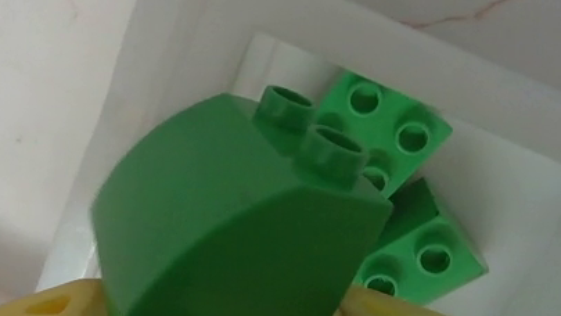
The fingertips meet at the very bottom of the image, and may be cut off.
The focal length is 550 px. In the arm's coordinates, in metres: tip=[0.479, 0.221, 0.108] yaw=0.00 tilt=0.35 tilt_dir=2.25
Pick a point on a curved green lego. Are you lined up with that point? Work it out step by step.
Curved green lego: at (230, 229)
Where the gripper would land: (214, 305)
Gap right in the image ≈ 0.005 m
Gap up in the image ≈ 0.021 m
Image right, in the arm's axes = (cos(yaw), sin(yaw)) = (cos(0.00), sin(0.00)) = (1.000, 0.000)
Image up, in the arm's axes = (-sin(yaw), cos(yaw)) = (0.000, 1.000)
Move = gap right · image right + gap up · image up = 0.005 · (1.000, 0.000) + 0.021 · (0.000, 1.000) = (0.005, 0.021) m
Target = tip + move = (0.479, 0.221) + (0.005, 0.021) = (0.484, 0.242) m
Distance to move = √(0.005² + 0.021²) = 0.022 m
Lined up (within 0.02 m)? 0.022 ≥ 0.02, so no
